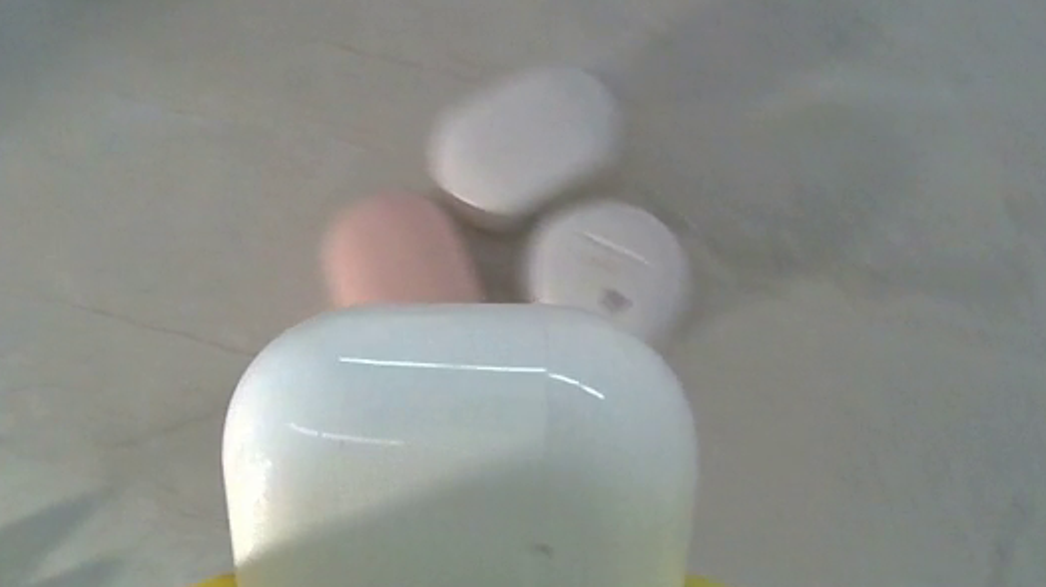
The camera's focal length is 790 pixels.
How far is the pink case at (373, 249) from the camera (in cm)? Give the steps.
True size ≈ 4.4 cm
Endpoints: (319, 252), (463, 245)
Apparent size = √((463 - 319)² + (252 - 245)²) = 144 px
Depth = focal length × true size / apparent size = 790 × 4.4 / 144 = 24.1 cm
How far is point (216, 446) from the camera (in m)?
0.25
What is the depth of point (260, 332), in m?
0.26
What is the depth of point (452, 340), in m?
0.07
